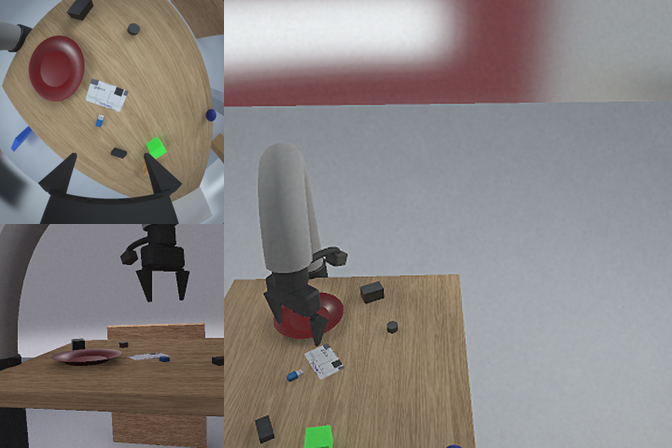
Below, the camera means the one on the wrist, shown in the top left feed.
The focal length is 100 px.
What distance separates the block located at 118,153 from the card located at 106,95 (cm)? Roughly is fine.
Approx. 17 centimeters
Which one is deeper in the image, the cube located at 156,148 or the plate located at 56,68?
The cube
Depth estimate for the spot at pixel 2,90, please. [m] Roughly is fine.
Approx. 1.02 meters
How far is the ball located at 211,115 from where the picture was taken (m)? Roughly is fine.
Approx. 0.21 meters
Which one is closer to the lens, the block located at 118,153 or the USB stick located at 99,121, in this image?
The USB stick
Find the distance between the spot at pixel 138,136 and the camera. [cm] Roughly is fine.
Approx. 27 centimeters
